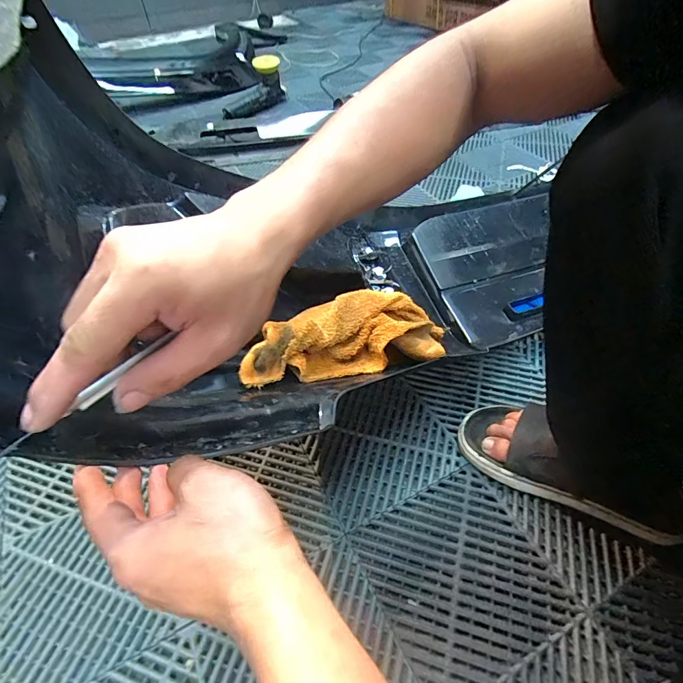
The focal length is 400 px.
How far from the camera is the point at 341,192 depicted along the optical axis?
0.855 feet

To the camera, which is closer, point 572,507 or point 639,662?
point 639,662

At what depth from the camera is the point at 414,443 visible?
23.12 inches

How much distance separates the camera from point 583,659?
41.8 centimetres

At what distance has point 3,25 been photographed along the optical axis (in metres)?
0.267

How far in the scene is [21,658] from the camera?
0.434 m

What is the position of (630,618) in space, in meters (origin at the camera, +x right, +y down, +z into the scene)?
(0.317, 0.304, 0.434)

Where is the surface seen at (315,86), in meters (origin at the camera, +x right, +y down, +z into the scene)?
(-0.110, -1.065, 1.654)

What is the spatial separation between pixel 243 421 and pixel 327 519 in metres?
0.228

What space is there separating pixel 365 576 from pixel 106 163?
23.35 inches

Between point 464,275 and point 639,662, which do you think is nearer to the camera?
point 639,662

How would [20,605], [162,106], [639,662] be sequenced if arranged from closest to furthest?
[639,662] → [20,605] → [162,106]

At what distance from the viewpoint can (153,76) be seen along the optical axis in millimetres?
1493

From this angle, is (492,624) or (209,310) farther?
(492,624)

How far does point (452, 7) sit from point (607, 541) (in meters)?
2.498

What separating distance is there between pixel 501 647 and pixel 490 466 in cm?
19.4

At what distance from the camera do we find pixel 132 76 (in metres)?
1.478

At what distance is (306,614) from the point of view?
173mm

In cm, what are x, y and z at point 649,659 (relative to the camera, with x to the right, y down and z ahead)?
(31.8, 32.9, 40.9)

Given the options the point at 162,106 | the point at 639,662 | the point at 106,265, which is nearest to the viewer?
the point at 106,265

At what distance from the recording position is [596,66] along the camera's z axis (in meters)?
0.275

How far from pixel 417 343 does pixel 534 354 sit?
0.282 meters

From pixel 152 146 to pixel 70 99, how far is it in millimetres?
108
